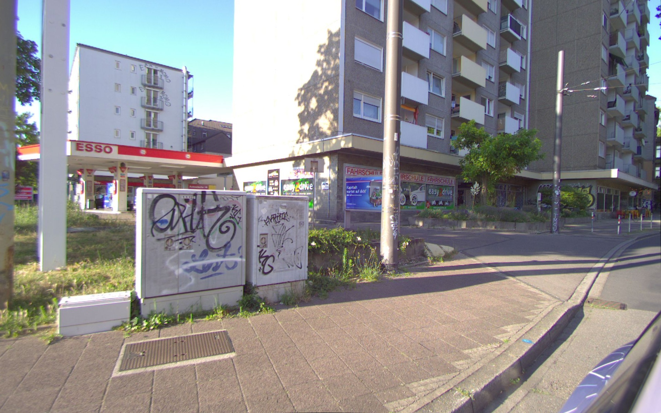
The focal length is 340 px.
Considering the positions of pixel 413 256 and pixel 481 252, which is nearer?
pixel 413 256

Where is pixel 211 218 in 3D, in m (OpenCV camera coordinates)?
(-1.33, 0.17, 3.96)

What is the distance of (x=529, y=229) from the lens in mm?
15428

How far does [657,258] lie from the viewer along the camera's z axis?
31.1ft

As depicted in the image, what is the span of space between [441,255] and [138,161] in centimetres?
2397

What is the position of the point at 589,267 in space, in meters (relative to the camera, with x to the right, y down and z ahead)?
(6.22, 1.49, 8.06)

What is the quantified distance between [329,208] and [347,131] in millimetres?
3947

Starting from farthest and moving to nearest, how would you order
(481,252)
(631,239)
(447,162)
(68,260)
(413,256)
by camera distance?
(447,162), (631,239), (481,252), (413,256), (68,260)

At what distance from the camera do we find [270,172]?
2235 centimetres

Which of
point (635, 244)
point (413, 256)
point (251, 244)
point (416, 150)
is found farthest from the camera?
point (416, 150)

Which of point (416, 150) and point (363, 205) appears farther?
point (416, 150)

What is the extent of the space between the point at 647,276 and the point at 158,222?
30.9 feet

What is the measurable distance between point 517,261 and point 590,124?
29.5 metres

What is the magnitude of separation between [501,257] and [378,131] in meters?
12.0

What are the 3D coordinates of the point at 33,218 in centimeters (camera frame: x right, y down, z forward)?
(-1001, 52, 1168)

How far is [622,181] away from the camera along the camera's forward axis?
35.0m

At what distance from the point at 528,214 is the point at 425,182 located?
22.7 feet

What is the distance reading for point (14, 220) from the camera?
3.60m

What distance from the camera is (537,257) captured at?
8.70 meters

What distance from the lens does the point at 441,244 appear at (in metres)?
9.05

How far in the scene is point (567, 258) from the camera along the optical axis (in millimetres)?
8950

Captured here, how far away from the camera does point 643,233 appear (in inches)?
657
